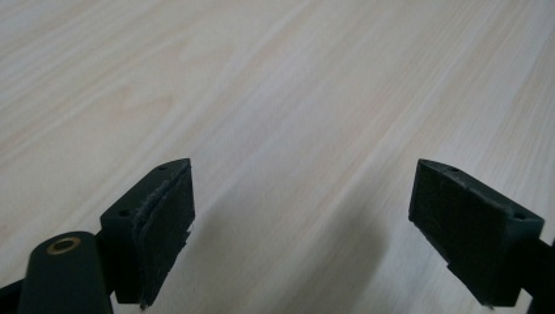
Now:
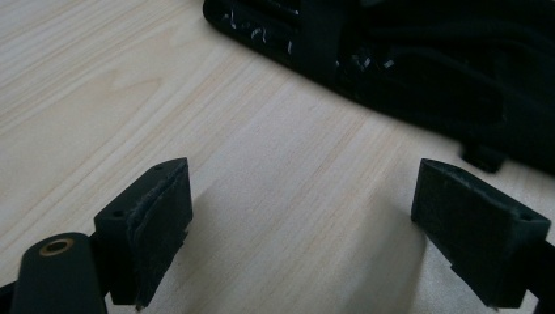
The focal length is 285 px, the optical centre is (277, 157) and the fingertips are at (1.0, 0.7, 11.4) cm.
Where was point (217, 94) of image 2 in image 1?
[228, 117]
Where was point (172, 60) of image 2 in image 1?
[182, 78]
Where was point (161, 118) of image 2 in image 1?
[173, 141]
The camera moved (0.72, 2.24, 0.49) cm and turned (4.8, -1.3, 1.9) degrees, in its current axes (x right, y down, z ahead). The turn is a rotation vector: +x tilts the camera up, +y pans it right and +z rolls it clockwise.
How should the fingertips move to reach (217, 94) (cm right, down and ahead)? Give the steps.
Same point in image 1: (228, 117)
Lens distortion: small
Without the rotation = (228, 117) rotated by (-4.8, 1.3, -1.9) degrees = (234, 143)
Parallax in y = 143 - 94 = 49 px
Pixels from centre = 143 - 157 = -14 px
Depth = (focal length * move down - pixels from centre * move ahead) / parallax = (285 * 2.24 - (-14) * 0.49) / 49 = (638.4 - (-6.86)) / 49 = 645.26 / 49 = 13.2 cm
Right of the camera = (x - centre x) * depth / focal length = (217 - 277) * 13.2 / 285 = -2.8 cm
Down from the camera = (y - centre y) * depth / focal length = (94 - 157) * 13.2 / 285 = -2.9 cm
Offset = (right, down, depth) - fingertips = (-2.8, -2.9, 13.2) - (1.0, 0.7, 11.4) = (-3.8, -3.6, 1.8) cm
Would closing now pinch that exact spot? no
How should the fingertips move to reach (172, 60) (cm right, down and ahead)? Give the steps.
Same point in image 1: (182, 78)
Lens distortion: small
Without the rotation = (182, 78) rotated by (-4.8, 1.3, -1.9) degrees = (189, 107)
Parallax in y = 107 - 60 = 47 px
Pixels from centre = 107 - 157 = -50 px
Depth = (focal length * move down - pixels from centre * move ahead) / parallax = (285 * 2.24 - (-50) * 0.49) / 47 = (638.4 - (-24.5)) / 47 = 662.9 / 47 = 14.1 cm
Right of the camera = (x - centre x) * depth / focal length = (172 - 277) * 14.1 / 285 = -5.2 cm
Down from the camera = (y - centre y) * depth / focal length = (60 - 157) * 14.1 / 285 = -4.8 cm
Offset = (right, down, depth) - fingertips = (-5.2, -4.8, 14.1) - (1.0, 0.7, 11.4) = (-6.2, -5.5, 2.7) cm
Would closing now pinch that exact spot? no
